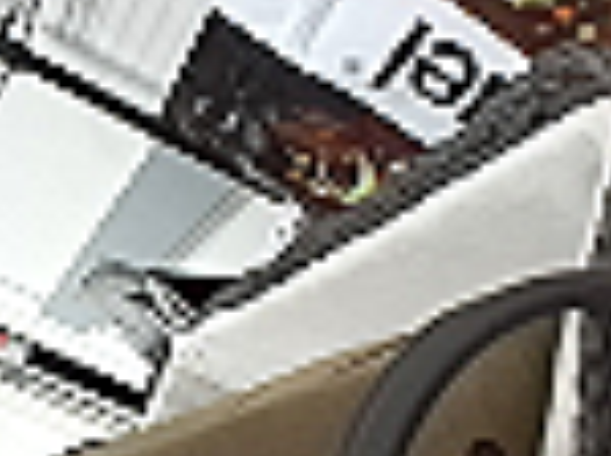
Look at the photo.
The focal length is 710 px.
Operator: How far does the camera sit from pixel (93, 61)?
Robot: Approximately 83.8 cm.
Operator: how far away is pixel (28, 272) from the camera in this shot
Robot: Approximately 150.3 cm.
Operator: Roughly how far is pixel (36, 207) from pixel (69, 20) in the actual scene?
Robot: Approximately 53.1 cm.
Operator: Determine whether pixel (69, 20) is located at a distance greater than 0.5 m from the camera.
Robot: Yes.
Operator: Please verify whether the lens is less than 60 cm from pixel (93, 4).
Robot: No.
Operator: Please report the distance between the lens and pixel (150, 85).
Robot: Approximately 85.0 cm.
